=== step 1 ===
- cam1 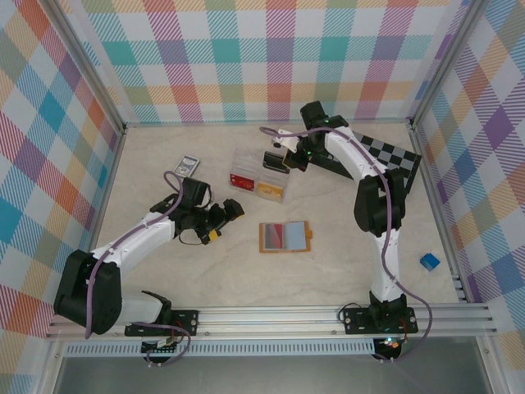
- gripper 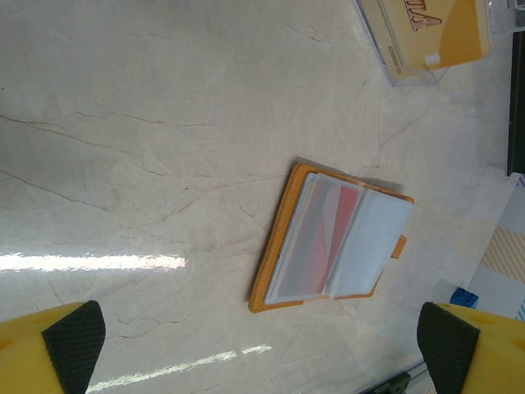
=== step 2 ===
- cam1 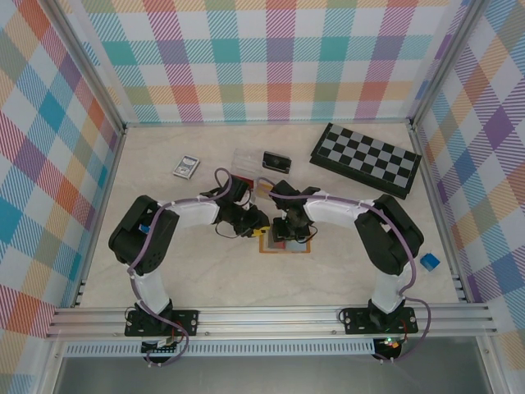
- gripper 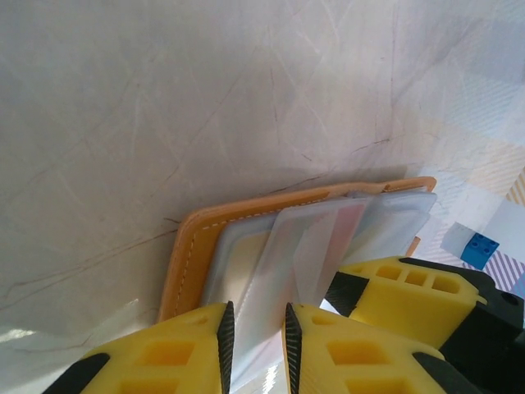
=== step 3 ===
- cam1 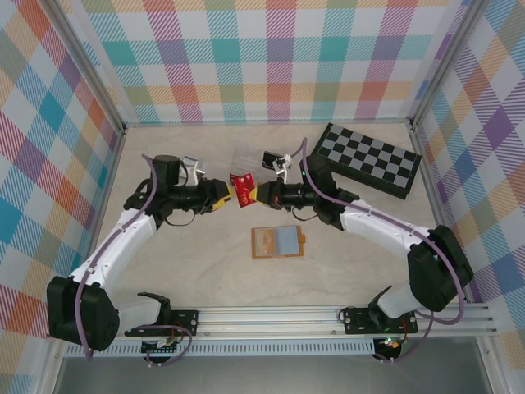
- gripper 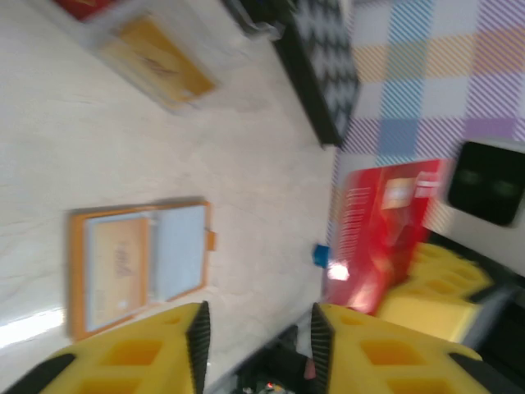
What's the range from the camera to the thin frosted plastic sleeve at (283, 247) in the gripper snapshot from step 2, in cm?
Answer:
The thin frosted plastic sleeve at (283, 247) in the gripper snapshot from step 2 sits about 10 cm away.
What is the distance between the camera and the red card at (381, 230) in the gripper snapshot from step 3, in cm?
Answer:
I'd estimate 12 cm.
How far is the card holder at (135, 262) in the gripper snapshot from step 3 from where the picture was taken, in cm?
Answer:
Estimated at 29 cm.
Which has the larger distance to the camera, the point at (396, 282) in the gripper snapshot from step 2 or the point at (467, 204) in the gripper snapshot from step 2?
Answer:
The point at (467, 204) in the gripper snapshot from step 2 is more distant.
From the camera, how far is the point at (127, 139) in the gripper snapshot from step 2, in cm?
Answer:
6 cm from the camera.
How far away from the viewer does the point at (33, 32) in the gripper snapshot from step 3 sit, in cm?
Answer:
That's 21 cm.
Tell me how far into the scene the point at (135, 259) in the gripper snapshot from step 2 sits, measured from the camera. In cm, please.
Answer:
Looks like 8 cm.
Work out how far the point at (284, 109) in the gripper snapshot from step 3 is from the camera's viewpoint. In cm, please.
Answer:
Its depth is about 52 cm.
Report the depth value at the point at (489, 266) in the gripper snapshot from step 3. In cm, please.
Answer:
16 cm, roughly.
